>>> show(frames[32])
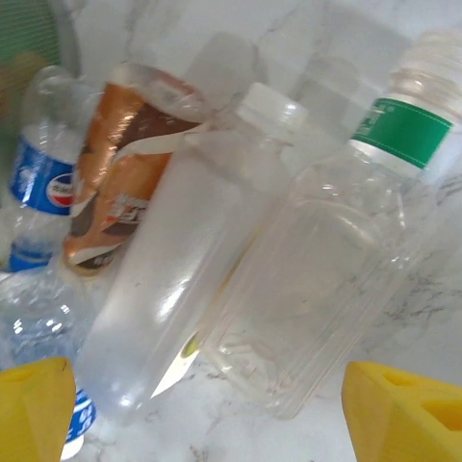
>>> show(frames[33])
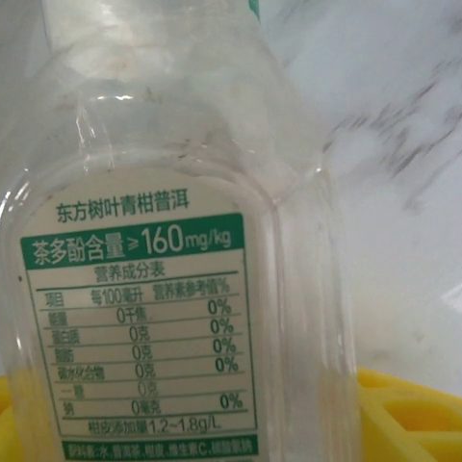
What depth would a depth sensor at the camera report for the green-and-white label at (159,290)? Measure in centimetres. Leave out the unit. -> 6
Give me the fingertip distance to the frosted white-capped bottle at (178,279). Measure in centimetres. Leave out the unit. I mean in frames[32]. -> 10
